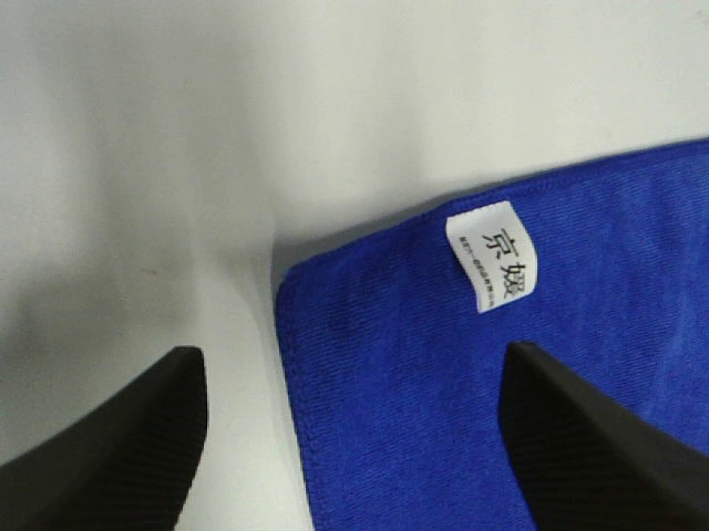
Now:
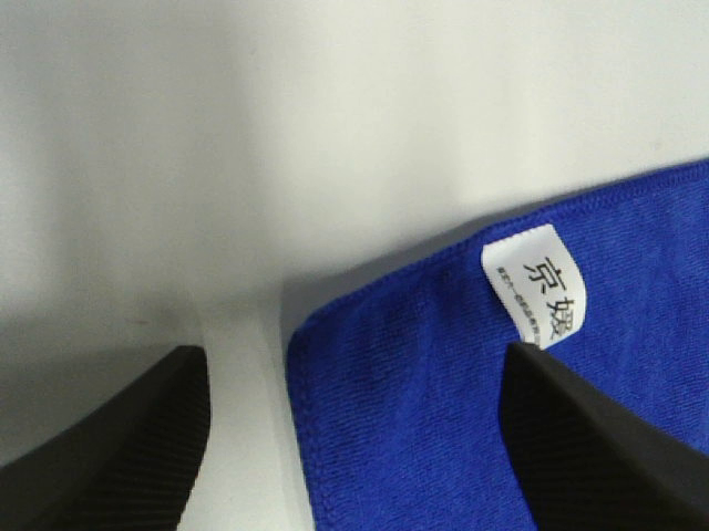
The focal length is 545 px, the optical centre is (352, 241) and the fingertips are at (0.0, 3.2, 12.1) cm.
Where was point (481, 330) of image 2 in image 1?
[446, 291]
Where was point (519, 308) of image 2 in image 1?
[476, 270]
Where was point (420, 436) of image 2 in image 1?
[392, 381]
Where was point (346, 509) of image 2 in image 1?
[326, 439]
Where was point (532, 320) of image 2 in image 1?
[487, 280]
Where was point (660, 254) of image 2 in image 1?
[611, 231]
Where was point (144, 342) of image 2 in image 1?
[155, 288]
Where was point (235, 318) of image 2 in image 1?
[232, 271]
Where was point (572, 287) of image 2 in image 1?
[524, 254]
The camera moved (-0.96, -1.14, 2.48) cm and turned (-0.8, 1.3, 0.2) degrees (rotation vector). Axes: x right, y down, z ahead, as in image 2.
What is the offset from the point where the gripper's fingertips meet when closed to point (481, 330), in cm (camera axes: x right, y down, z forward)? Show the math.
Match in image 1: (446, 291)
Lens distortion: small
Without the rotation = (446, 291) rotated by (0.8, -1.3, -0.2) degrees = (433, 283)
Parallax in x = 433 - 481 = -48 px
Pixels from centre = 433 - 352 = 81 px
Depth = (focal length * move right - pixels from centre * move ahead) / parallax = (545 * (-0.96) - 81 * 2.48) / (-48) = (-523.2 - 200.88) / (-48) = -724.08 / (-48) = 15.1 cm
Right of the camera = (x - centre x) * depth / focal length = (481 - 352) * 15.1 / 545 = 3.6 cm
Down from the camera = (y - centre y) * depth / focal length = (330 - 241) * 15.1 / 545 = 2.5 cm
Offset = (right, down, depth) - fingertips = (3.6, 2.5, 15.1) - (0.0, 3.2, 12.1) = (3.6, -0.7, 3.0) cm
Between the fingers? no
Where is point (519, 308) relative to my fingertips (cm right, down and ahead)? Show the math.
Match in image 1: (476, 270)
Lens distortion: small
Without the rotation = (476, 270) rotated by (0.8, -1.3, -0.2) degrees = (463, 262)
Parallax in x = 463 - 519 = -56 px
Pixels from centre = 463 - 352 = 111 px
Depth = (focal length * move right - pixels from centre * move ahead) / parallax = (545 * (-0.96) - 111 * 2.48) / (-56) = (-523.2 - 275.28) / (-56) = -798.48 / (-56) = 14.3 cm
Right of the camera = (x - centre x) * depth / focal length = (519 - 352) * 14.3 / 545 = 4.4 cm
Down from the camera = (y - centre y) * depth / focal length = (308 - 241) * 14.3 / 545 = 1.8 cm
Offset = (right, down, depth) - fingertips = (4.4, 1.8, 14.3) - (0.0, 3.2, 12.1) = (4.4, -1.4, 2.2) cm
Between the fingers? no
